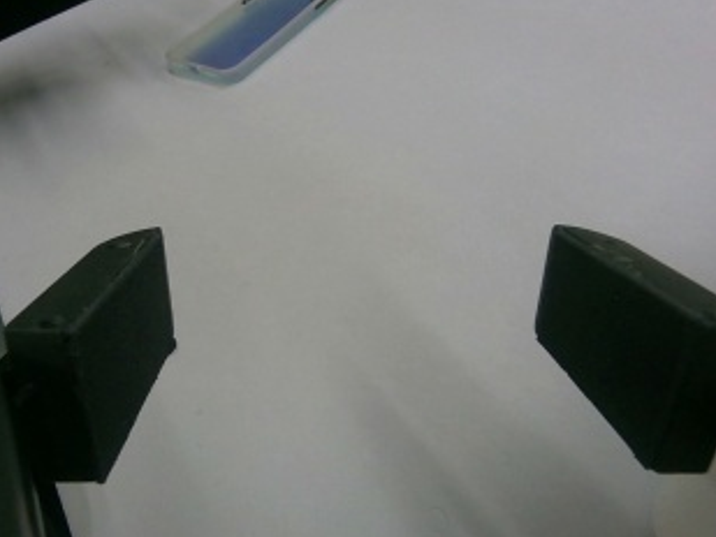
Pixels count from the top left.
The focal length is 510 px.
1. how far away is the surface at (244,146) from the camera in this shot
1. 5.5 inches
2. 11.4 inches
2
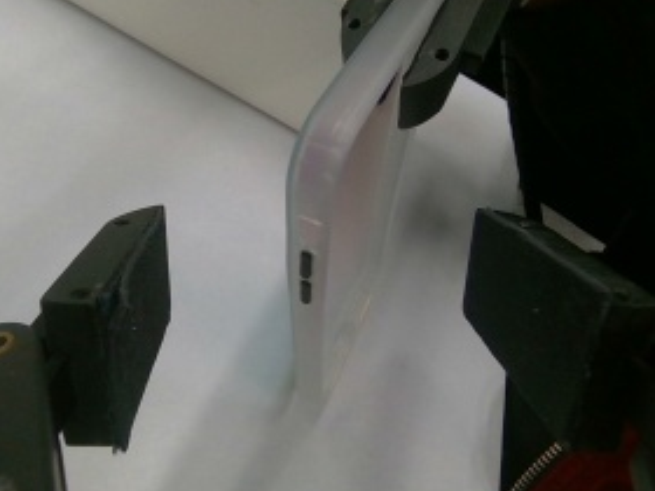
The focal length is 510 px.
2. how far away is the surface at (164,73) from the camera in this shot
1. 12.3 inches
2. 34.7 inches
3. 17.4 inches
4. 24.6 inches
1
